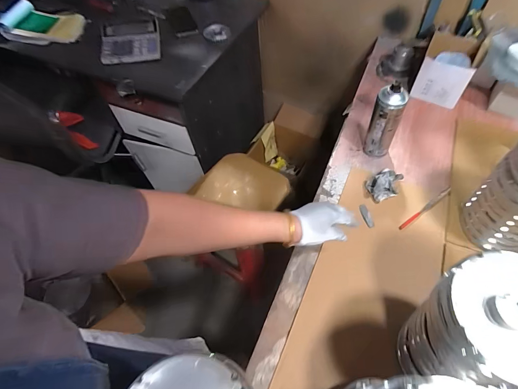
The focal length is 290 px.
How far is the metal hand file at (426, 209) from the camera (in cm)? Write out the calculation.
Opposite edges: (398, 229), (450, 189)
Physical size ≈ 14.5 cm
Size in pixels = √((450 − 398)² + (229 − 189)²) = 66 px
Distance from the camera = focal length × physical size / size in pixels = 290 × 14.5 / 66 = 63.7 cm
